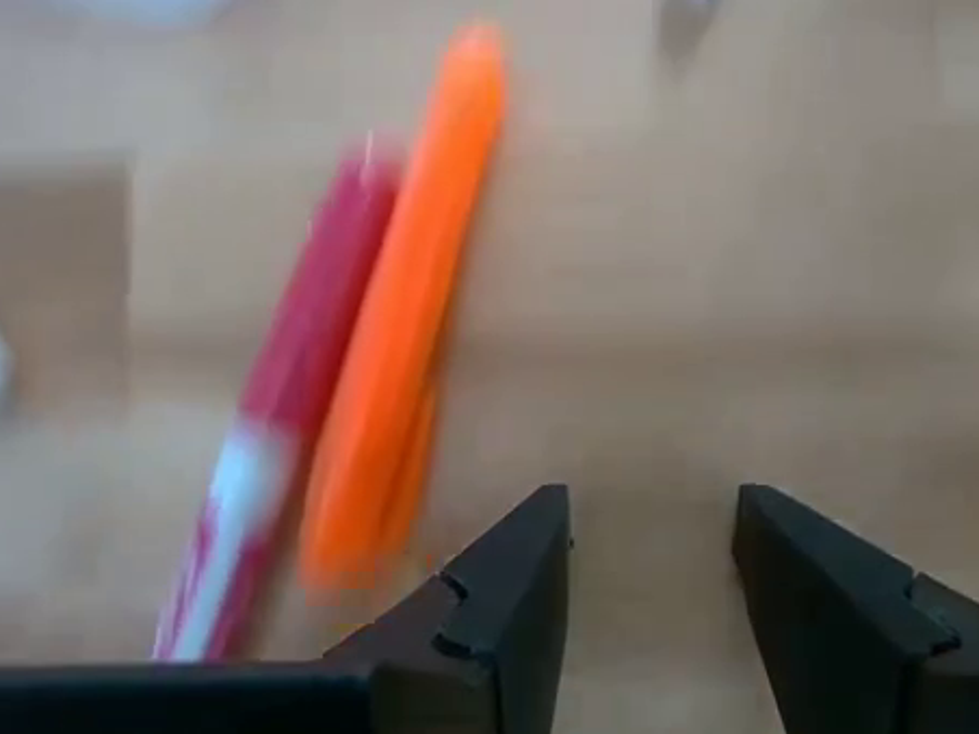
Estimate how far the pink marker sits to the left or right of the gripper tips.
Relative to the jaws, the side-to-side position of the pink marker is 59 mm to the left.
For a straight-on approach to the orange highlighter, what lateral and vertical repositioning does the gripper need first?
Before approaching the orange highlighter, the arm must first move 43 mm to the left and 8 mm up.
in gripper frame, up/down to the pink marker?
According to the wrist camera, the pink marker sits relative to the claw's center line at 10 mm up.
